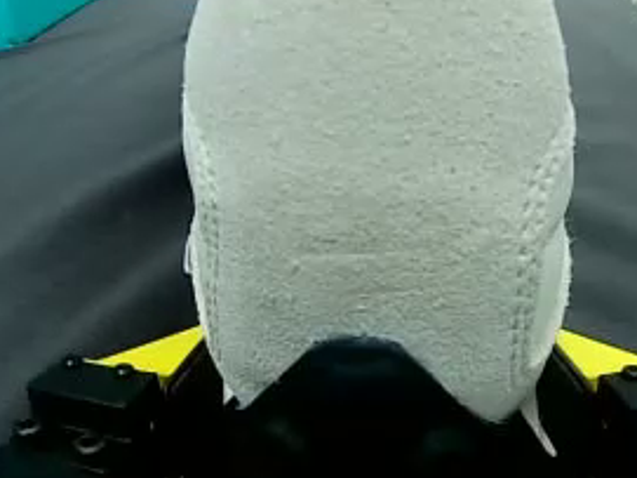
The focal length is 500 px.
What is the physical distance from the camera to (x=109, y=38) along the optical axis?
39.8cm

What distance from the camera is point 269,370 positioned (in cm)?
7.1

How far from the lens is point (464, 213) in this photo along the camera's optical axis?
0.057 m

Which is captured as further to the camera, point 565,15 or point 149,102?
point 565,15

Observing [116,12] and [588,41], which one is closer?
[588,41]

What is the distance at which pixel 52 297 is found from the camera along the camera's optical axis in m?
0.160

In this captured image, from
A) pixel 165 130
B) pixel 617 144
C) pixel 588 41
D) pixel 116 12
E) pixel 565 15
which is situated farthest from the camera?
pixel 116 12

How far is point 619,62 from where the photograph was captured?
302 millimetres

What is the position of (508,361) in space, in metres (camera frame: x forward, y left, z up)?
(0.066, -0.026, -0.018)

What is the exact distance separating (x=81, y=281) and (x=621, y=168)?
234 millimetres

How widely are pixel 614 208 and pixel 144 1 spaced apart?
1.754ft

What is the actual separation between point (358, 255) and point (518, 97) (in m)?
0.027

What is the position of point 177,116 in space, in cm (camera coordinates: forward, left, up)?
(26.5, 8.0, 6.6)

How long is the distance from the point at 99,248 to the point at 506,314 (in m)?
0.161

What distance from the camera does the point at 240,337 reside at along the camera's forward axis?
0.071 meters

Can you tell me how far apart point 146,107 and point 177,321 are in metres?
0.170

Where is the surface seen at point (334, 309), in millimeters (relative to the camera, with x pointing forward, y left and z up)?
(65, -2, -9)

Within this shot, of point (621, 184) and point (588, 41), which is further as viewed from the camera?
point (588, 41)

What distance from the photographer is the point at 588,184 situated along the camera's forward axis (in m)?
0.192

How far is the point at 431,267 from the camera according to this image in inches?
2.38

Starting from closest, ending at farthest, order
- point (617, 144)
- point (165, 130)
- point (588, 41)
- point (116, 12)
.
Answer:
point (617, 144)
point (165, 130)
point (588, 41)
point (116, 12)

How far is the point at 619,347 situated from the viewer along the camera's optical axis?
0.129 m
